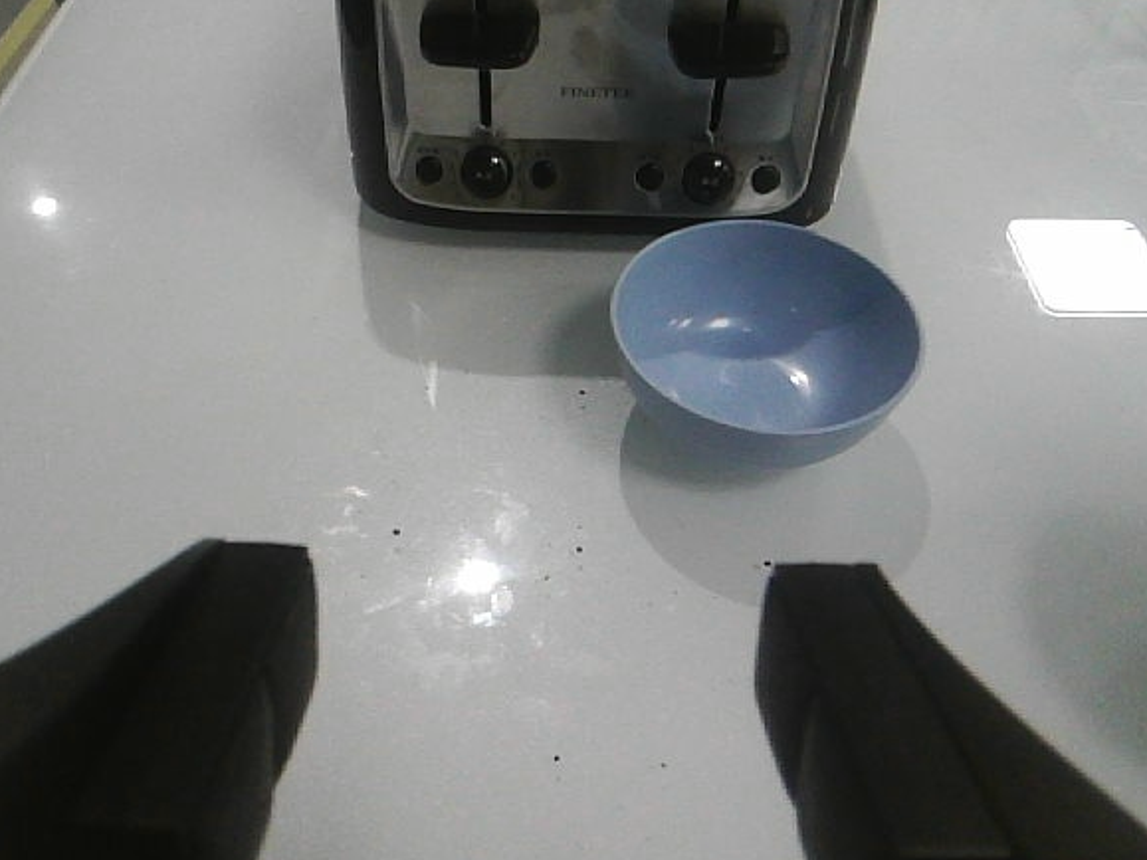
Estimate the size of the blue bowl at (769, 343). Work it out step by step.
Real size ≈ 13.1 cm
Opposite edges: (619, 343), (920, 343)
Apparent size = 920 − 619 = 301 px
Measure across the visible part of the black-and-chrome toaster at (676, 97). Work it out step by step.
Real size ≈ 25.1 cm
Opposite edges: (347, 97), (854, 97)
Apparent size = 854 − 347 = 507 px
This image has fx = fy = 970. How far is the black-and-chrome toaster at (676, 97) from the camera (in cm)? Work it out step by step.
Depth = focal length × real size ÷ apparent size = 970 × 25.1 ÷ 507 = 48.0 cm
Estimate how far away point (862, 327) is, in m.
0.45
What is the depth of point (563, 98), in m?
0.48
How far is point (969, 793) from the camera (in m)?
0.08
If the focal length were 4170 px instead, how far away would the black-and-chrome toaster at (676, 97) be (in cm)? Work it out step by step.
Depth = focal length × real size ÷ apparent size = 4170 × 25.1 ÷ 507 = 206.4 cm
